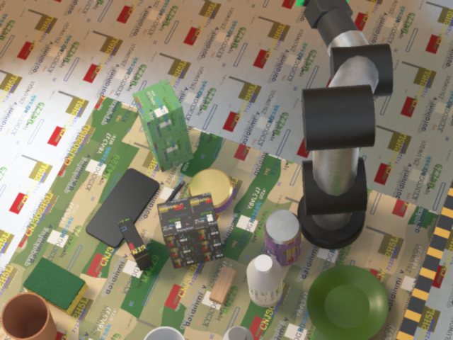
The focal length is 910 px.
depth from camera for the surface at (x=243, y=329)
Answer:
1.55 metres
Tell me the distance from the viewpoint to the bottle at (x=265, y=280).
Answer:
1.56 metres
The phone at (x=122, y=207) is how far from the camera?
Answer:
1.76 metres
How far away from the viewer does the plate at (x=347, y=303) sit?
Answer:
1.65 metres
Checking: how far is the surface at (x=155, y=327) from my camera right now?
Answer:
1.66 metres
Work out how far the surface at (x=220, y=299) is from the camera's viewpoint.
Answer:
1.66 metres
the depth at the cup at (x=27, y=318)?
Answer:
1.66 metres
